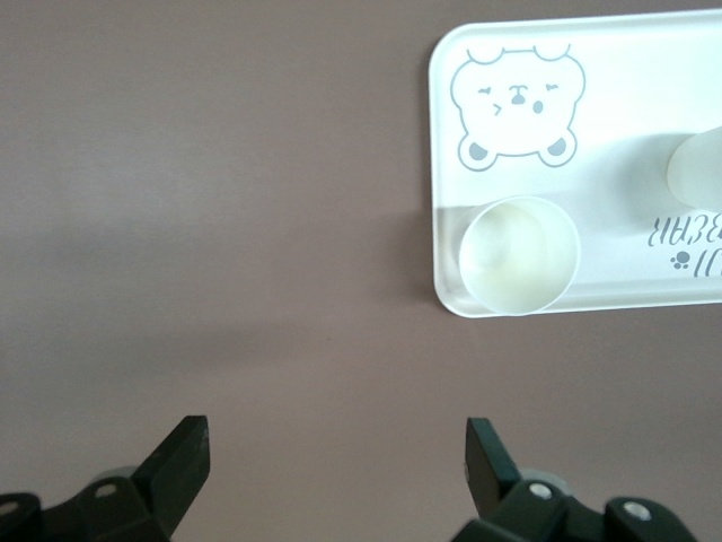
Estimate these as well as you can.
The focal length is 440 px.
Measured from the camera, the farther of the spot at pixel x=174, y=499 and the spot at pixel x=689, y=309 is the spot at pixel x=689, y=309.
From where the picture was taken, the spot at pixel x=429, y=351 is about 373 millimetres away.
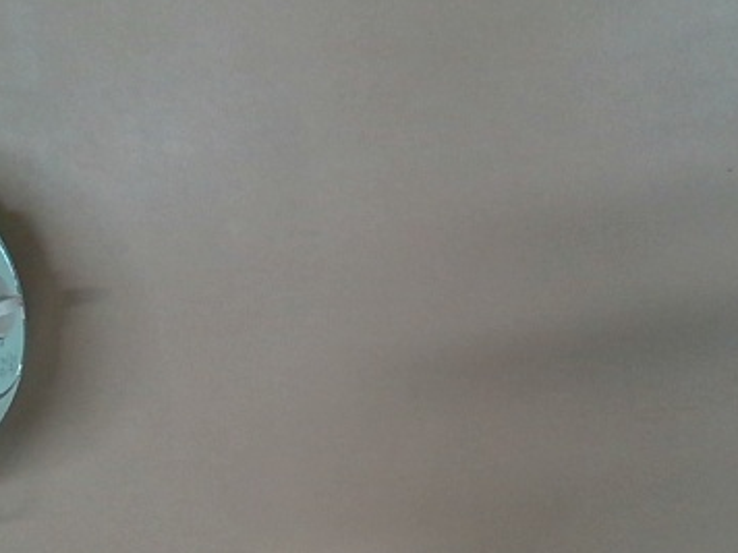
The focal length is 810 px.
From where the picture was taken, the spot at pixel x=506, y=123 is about 560 millimetres away.
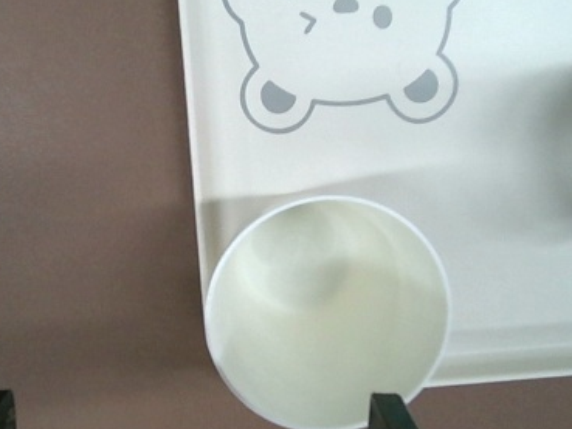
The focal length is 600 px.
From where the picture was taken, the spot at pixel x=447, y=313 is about 199 millimetres away.
